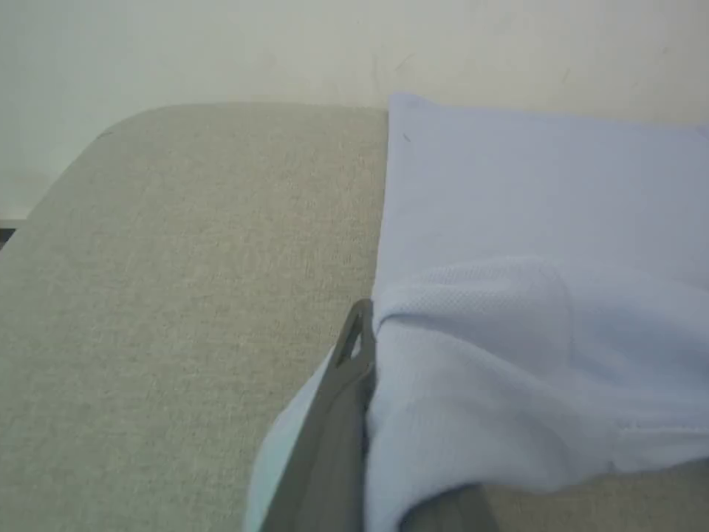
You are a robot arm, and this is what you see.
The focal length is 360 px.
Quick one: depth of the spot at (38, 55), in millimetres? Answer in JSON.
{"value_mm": 531}
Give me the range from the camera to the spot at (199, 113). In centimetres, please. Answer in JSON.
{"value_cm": 39.8}
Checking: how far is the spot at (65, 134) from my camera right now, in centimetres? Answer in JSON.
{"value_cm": 64.0}
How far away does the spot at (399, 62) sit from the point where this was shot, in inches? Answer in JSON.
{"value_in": 19.7}
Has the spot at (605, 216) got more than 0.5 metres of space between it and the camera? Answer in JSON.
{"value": false}
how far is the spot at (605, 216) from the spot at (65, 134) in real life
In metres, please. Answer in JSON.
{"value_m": 0.801}
